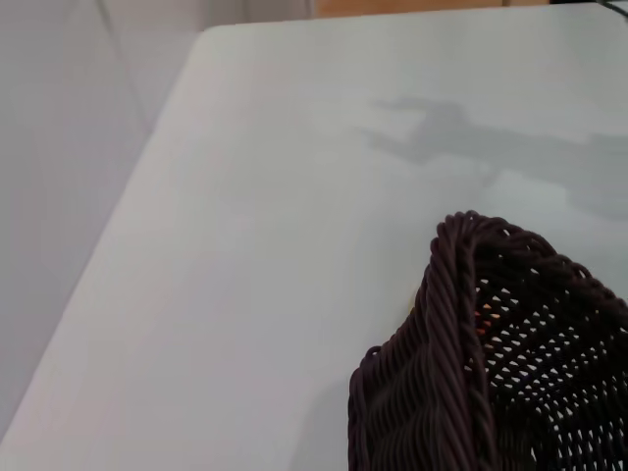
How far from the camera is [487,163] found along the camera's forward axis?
22.61 inches

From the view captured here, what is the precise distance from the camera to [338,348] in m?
0.464

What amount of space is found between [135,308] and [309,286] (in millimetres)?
153

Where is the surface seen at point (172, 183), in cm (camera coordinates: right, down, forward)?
(-14.2, -5.7, 62.7)

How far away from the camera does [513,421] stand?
1.271 feet

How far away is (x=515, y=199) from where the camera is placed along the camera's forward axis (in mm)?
537

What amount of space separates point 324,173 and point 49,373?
0.308 m

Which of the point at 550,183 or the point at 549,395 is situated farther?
the point at 550,183

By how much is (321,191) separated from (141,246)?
0.181 m

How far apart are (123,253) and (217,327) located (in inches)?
5.40

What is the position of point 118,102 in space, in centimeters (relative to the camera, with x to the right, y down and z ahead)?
(-19.1, -13.7, 60.8)

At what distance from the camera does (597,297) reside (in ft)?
1.077

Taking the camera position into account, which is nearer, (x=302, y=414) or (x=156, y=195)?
(x=302, y=414)

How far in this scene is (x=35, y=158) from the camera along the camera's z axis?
488mm

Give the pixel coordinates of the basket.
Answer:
(461, 373)

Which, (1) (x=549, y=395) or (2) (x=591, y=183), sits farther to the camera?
(2) (x=591, y=183)

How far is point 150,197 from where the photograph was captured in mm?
617

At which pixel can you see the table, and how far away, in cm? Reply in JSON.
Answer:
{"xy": [295, 196], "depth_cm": 58.7}

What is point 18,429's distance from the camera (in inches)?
17.87
